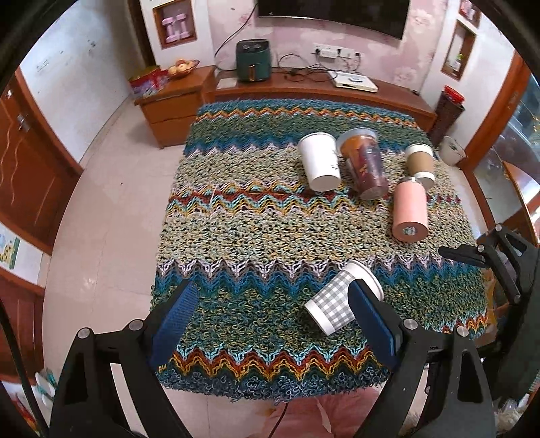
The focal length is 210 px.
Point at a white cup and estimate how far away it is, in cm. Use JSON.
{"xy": [319, 160], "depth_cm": 31.4}
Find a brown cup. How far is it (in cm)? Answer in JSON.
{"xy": [420, 162], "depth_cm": 32.6}
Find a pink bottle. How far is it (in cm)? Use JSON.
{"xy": [410, 212], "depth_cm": 26.9}
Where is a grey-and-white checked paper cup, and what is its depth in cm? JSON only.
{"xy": [334, 303], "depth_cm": 21.8}
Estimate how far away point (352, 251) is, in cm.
30.5
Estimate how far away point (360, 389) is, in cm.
20.7
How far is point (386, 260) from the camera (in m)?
0.297
